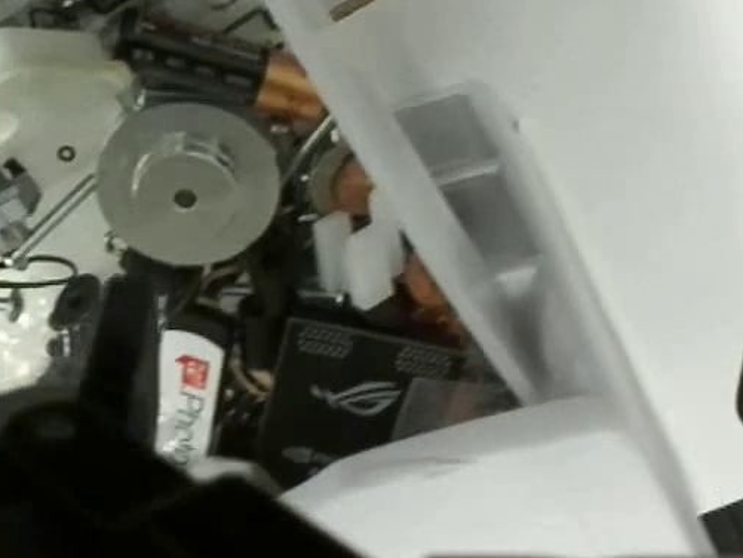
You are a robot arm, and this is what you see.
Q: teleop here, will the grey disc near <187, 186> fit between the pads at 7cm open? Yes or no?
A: Yes
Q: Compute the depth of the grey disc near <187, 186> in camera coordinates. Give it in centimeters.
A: ~25.1cm
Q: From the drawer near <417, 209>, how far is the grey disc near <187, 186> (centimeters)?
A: ~5.6cm
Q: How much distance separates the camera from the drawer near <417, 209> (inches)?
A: ~8.9in
